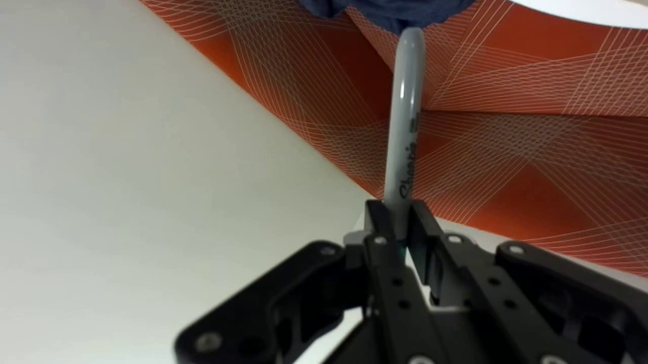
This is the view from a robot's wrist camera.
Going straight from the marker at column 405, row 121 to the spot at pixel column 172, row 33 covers 990 millimeters.
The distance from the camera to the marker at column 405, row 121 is 153 millimeters.
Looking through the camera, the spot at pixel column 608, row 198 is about 832 millimeters away.
